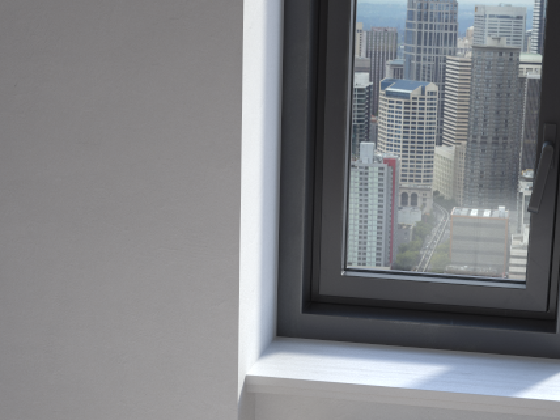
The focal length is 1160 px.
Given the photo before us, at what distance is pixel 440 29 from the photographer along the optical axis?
2.54 metres

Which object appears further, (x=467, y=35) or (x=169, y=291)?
(x=467, y=35)

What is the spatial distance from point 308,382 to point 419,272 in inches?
18.3

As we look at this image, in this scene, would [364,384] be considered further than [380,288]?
No

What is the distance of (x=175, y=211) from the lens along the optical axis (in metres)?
2.25

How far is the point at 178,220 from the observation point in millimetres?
2252

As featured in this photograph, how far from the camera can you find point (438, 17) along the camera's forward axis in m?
2.54

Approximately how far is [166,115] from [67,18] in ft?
0.83

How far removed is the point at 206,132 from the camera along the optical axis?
2.21 metres

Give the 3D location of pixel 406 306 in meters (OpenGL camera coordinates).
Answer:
(0.29, -0.22, -2.64)

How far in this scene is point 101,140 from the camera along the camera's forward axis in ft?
7.40

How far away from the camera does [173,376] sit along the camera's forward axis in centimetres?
231

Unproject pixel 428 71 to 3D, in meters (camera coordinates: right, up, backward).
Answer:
(0.33, 0.31, -2.56)

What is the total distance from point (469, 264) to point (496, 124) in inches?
12.7

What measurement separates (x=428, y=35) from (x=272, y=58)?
373 millimetres

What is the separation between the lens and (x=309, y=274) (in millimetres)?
2651

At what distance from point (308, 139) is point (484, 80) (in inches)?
16.1

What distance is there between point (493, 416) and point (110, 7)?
1098mm

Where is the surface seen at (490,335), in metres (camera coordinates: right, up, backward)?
(0.46, -0.27, -2.50)

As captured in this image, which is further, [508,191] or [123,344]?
[508,191]

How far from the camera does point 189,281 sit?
227cm
